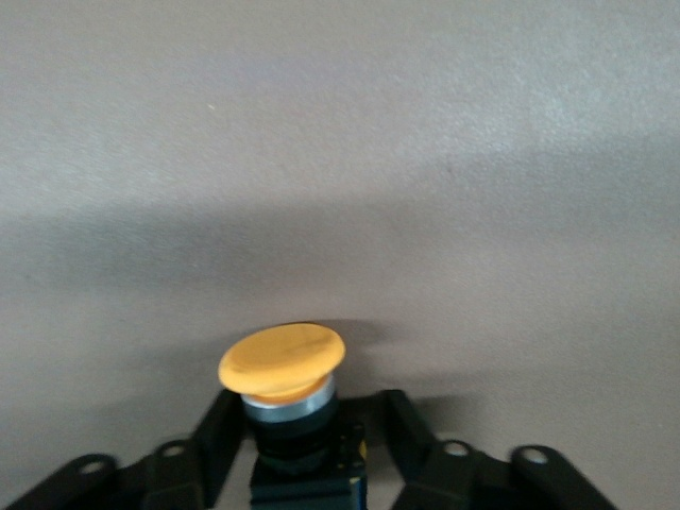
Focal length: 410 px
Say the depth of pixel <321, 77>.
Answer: 132 millimetres
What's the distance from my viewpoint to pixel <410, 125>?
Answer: 133 millimetres
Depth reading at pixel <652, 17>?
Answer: 123 millimetres
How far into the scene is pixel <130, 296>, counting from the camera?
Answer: 149 millimetres
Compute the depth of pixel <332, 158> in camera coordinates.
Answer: 136 millimetres
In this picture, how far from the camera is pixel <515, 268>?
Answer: 138 millimetres
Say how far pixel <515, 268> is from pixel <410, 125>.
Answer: 59 millimetres
